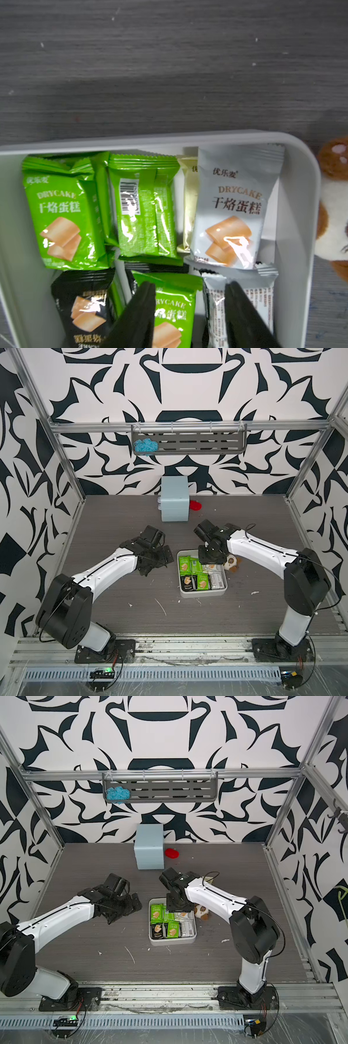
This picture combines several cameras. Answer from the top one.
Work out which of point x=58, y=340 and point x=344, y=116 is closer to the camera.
point x=344, y=116
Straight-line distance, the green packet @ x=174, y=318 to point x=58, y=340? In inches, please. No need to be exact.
4 inches
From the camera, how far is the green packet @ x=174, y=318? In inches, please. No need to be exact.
6 inches
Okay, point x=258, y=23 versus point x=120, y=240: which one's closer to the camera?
point x=258, y=23
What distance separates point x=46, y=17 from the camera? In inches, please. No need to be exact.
6 inches
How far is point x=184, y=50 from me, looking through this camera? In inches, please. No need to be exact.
6 inches
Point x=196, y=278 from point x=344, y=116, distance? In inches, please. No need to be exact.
6 inches
